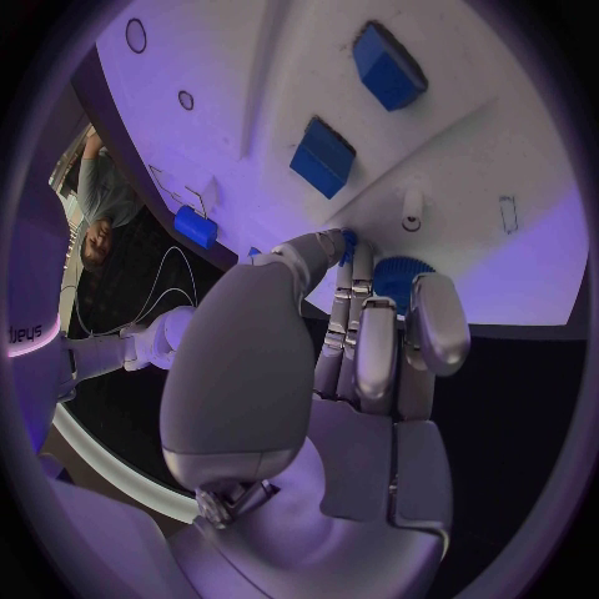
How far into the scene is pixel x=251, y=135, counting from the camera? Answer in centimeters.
7.7cm
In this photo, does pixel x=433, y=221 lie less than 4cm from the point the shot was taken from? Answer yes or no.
no
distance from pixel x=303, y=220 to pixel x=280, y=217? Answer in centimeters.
2.5cm
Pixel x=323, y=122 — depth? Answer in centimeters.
5.3cm
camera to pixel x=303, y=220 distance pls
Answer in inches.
4.9in
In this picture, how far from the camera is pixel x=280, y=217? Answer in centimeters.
13.8cm
